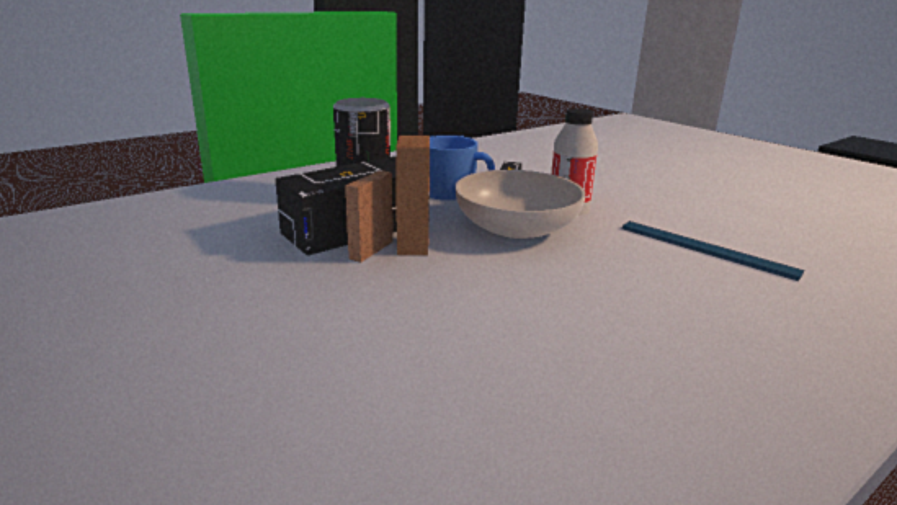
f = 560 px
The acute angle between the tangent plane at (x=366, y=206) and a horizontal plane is 90°.
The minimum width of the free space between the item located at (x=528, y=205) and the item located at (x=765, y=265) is 2 inches.
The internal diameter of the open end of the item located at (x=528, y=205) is 5 inches.
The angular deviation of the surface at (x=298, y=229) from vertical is 0°.
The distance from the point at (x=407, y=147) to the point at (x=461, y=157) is 7 inches.
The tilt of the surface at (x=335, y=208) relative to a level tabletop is 90°.
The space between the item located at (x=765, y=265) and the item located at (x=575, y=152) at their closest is 2 inches.
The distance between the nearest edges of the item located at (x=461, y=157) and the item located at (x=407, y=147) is 5 inches.
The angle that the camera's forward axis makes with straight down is 64°.
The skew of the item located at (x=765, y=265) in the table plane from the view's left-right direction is 41°.
